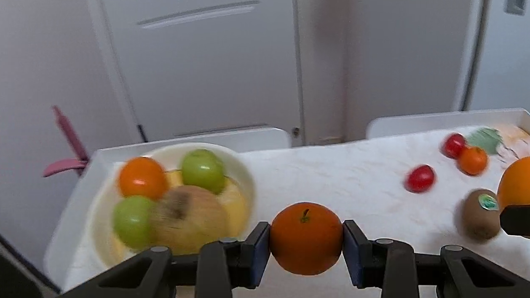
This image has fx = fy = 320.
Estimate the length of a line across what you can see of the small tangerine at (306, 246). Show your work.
Actual size ≈ 3.4 cm
Opposite edges: (306, 202), (306, 275)
Size in pixels = 275 - 202 = 73 px
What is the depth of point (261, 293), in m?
0.26
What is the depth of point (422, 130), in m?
0.42
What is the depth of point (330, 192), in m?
0.35
